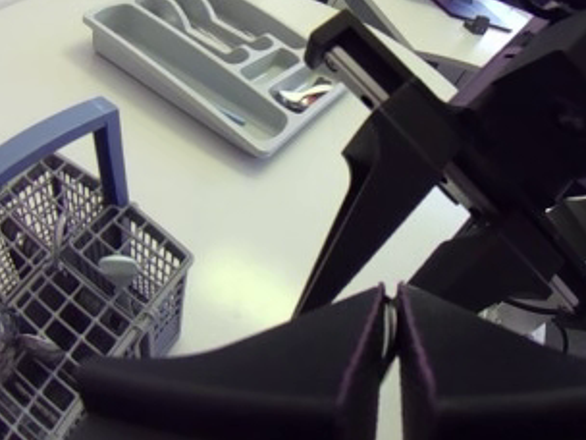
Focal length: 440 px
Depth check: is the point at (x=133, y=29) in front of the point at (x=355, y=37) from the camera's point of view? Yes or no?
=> No
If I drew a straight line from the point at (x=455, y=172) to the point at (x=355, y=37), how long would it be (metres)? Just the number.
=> 0.062
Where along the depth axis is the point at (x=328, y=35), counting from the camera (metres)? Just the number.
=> 0.146
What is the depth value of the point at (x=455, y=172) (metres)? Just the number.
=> 0.145
